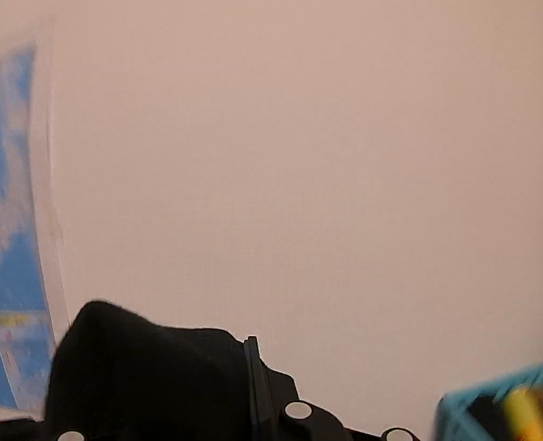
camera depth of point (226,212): 0.362 metres.
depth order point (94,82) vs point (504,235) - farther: Point (504,235).
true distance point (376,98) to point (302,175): 0.133 metres.
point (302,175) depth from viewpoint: 0.364 metres.
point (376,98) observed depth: 0.360 metres.
